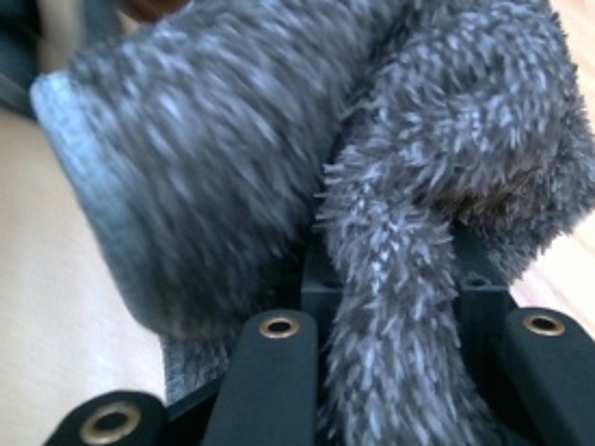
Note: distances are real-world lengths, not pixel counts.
Determine the distance from the spot at pixel (x=531, y=81) to the spot at pixel (x=61, y=395). Roughly is fine.
approximately 7 inches
How far is the spot at pixel (x=401, y=200) from where the picture was taken? Roughly is fine.
approximately 3 inches
Please determine how far apart the spot at pixel (x=539, y=366) and the spot at pixel (x=221, y=308) are. Roughly is fine.
approximately 2 inches
Estimate the camera's range to the spot at pixel (x=531, y=81). Roughly is fine.
approximately 3 inches
Distance of the spot at pixel (x=221, y=308) from the lens? Roughly is fine.
approximately 3 inches
Can you tell how far the spot at pixel (x=353, y=169) is from the camera? Roughly is fine.
approximately 3 inches
The spot at pixel (x=208, y=347) or the spot at pixel (x=61, y=395), which one's closer?
the spot at pixel (x=208, y=347)
